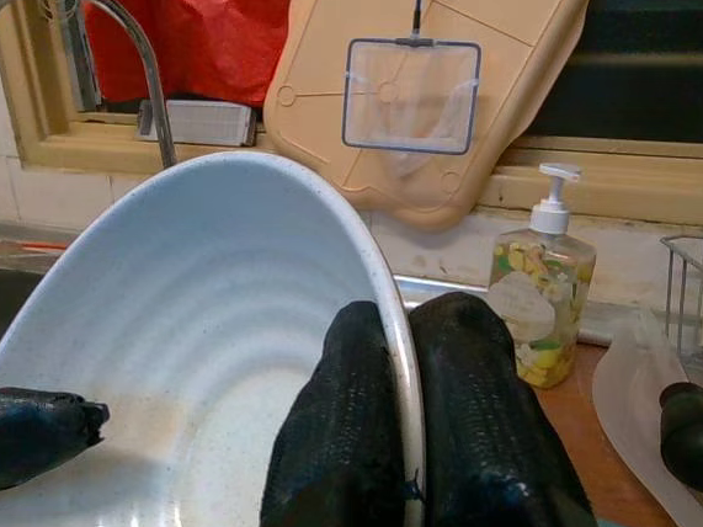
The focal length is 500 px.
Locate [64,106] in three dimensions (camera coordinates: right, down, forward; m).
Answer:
(-0.420, -0.230, 0.733)

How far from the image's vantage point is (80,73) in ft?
2.344

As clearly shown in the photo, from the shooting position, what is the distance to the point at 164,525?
161 mm

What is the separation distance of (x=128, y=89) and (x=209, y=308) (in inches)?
22.52

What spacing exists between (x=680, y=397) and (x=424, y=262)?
0.957ft

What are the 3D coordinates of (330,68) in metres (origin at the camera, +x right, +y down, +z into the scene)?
(-0.023, -0.208, 0.532)

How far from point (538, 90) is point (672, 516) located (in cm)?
38.1

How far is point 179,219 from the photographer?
0.532ft

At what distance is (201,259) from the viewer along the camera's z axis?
169 millimetres

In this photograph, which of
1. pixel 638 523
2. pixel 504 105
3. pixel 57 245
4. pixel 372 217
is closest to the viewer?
pixel 638 523

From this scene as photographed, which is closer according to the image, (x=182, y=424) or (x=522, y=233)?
(x=182, y=424)

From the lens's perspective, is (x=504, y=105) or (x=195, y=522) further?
(x=504, y=105)

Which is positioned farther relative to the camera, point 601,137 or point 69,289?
point 601,137

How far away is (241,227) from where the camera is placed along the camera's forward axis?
0.508 ft

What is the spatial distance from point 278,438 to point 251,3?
605 millimetres

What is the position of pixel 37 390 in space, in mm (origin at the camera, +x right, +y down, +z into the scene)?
(-100, 41, 158)

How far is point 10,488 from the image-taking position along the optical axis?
0.161 metres

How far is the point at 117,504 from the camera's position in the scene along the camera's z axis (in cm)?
16.6

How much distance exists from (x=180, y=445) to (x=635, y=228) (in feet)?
1.543

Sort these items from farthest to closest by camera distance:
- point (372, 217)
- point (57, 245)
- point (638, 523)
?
point (57, 245), point (372, 217), point (638, 523)

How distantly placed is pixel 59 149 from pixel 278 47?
367 millimetres

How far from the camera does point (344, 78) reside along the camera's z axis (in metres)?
0.528

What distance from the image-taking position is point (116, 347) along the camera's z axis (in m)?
0.180
